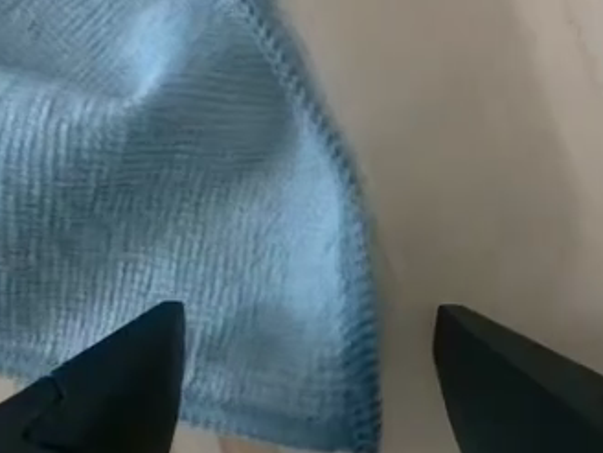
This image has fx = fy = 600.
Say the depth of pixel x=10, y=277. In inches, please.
4.5in.
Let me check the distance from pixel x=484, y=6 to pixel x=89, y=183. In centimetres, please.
8.4cm.
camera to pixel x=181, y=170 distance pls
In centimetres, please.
11.3cm.
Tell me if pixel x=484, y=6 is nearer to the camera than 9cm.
No.
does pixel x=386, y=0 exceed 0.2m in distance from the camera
No.
